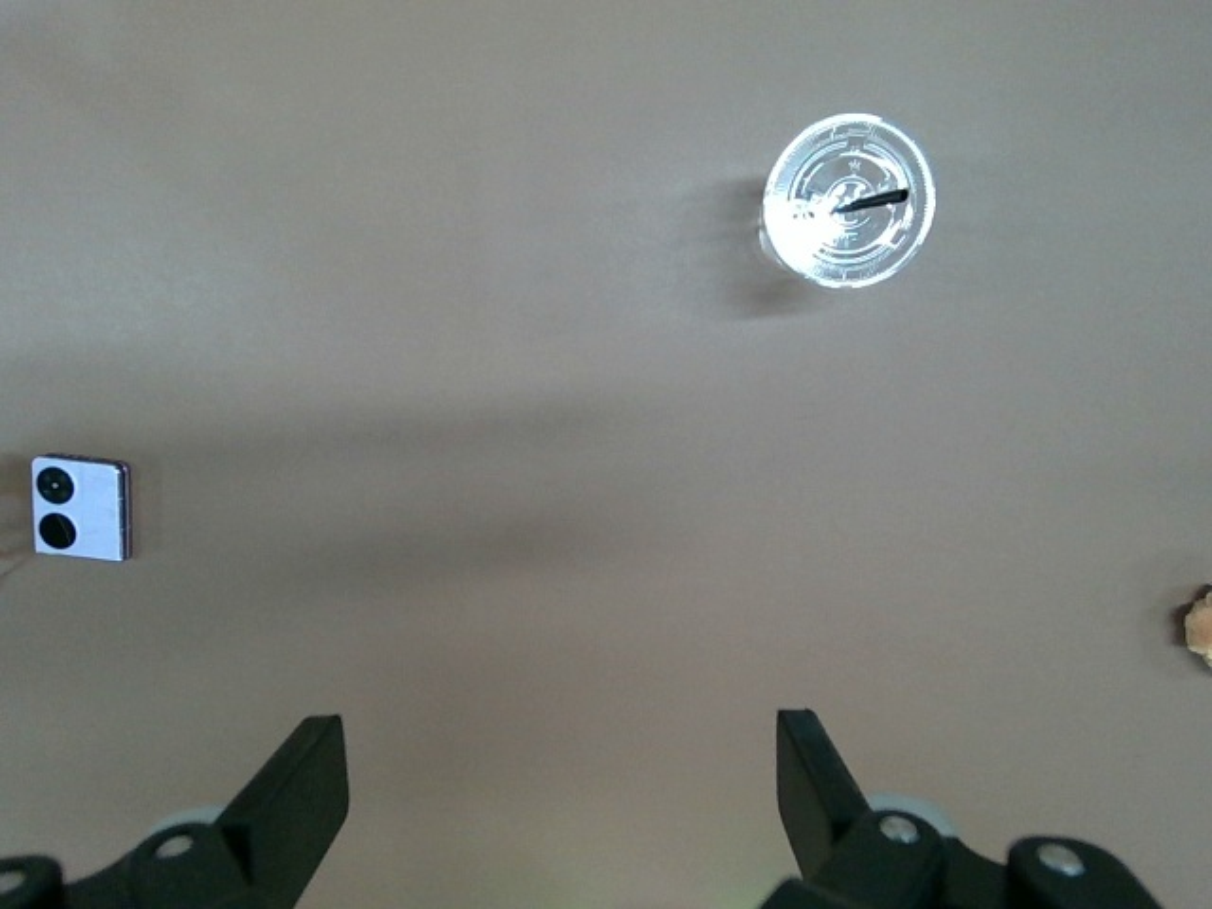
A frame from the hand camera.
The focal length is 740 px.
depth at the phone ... 24 inches
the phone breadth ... 3 inches
